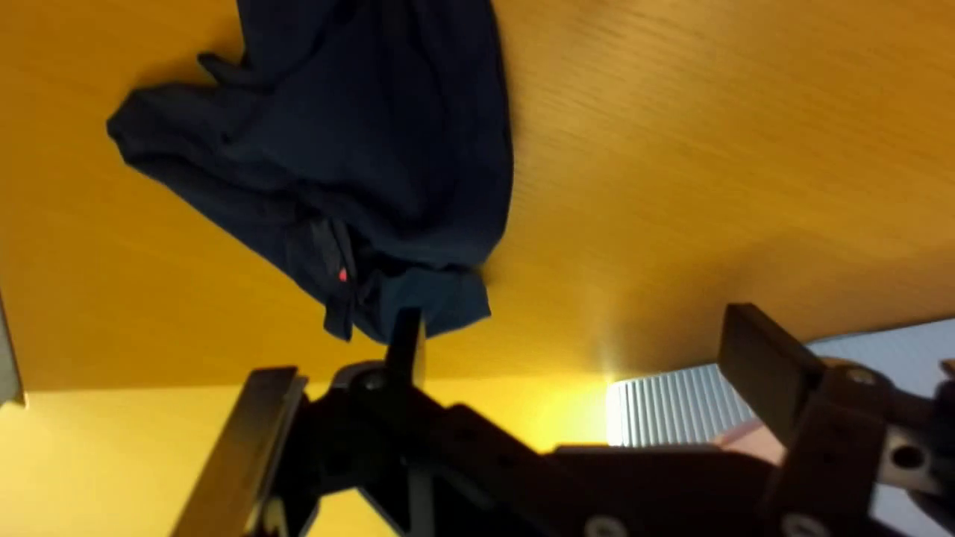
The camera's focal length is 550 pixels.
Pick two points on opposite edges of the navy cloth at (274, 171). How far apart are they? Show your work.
True span ≈ 25.2 cm
Edges: (140, 171), (512, 171)
Span in the image = 512 - 140 = 372 px
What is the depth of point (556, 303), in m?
0.42
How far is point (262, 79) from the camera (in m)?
0.30
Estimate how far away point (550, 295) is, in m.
0.42
